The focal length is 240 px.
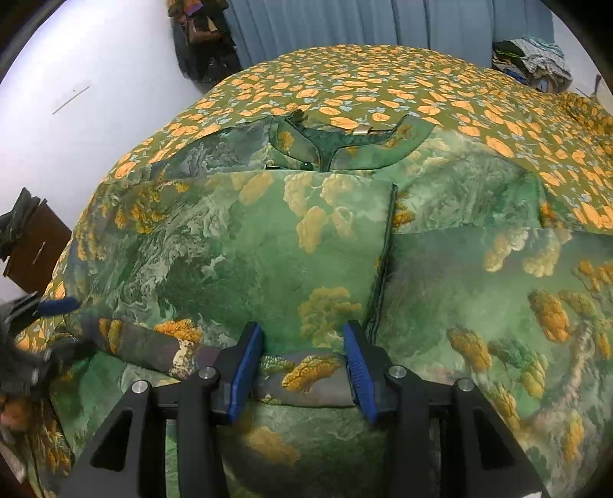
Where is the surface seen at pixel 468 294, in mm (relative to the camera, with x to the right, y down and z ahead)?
(82, 15, 95)

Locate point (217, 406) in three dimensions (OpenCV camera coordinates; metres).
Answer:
(-0.027, 0.045, 0.061)

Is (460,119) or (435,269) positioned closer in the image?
(435,269)

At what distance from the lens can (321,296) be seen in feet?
0.37

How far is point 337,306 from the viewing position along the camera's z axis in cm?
10.8

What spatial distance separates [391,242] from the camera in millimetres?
123

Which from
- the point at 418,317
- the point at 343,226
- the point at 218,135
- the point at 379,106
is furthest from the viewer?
the point at 379,106

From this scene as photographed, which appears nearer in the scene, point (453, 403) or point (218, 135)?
point (453, 403)

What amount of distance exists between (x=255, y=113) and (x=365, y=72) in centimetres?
35.9

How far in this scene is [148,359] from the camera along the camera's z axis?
0.11m

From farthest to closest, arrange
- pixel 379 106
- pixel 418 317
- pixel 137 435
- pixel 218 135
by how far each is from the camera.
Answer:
pixel 379 106, pixel 218 135, pixel 418 317, pixel 137 435

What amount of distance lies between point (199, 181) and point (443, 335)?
0.630ft

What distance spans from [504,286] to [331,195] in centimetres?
10.9

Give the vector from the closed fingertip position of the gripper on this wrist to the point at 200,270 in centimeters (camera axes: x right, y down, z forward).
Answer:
(-6.2, -3.3, 0.2)

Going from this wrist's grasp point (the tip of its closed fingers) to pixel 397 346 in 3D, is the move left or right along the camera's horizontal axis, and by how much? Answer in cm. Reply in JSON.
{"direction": "right", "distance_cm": 4.2}

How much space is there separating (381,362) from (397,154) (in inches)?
6.29

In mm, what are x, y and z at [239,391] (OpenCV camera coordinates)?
(-21, 43, 70)

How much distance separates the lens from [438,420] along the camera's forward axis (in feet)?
0.20

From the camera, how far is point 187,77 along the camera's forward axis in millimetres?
1457

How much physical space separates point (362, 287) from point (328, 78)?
0.57 meters

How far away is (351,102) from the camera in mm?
307

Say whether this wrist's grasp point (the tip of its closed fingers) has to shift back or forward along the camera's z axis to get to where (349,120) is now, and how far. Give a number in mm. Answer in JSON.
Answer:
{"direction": "forward", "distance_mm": 135}

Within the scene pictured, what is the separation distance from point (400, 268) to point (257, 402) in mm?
95

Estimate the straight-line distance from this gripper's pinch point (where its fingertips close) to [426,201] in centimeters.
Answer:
11.0

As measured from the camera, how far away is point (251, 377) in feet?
0.28

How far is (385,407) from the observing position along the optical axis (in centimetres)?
6.0
